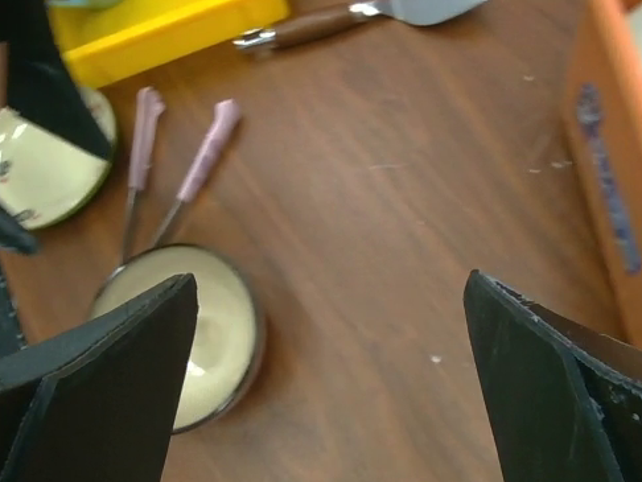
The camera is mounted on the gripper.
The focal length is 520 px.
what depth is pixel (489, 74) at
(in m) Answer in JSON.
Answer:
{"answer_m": 0.436}
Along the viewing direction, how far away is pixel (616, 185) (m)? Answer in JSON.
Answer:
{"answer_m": 0.296}
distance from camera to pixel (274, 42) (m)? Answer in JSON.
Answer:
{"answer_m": 0.473}
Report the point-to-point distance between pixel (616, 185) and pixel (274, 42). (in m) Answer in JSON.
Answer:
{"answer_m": 0.317}
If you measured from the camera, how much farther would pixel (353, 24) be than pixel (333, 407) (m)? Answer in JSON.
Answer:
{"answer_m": 0.087}
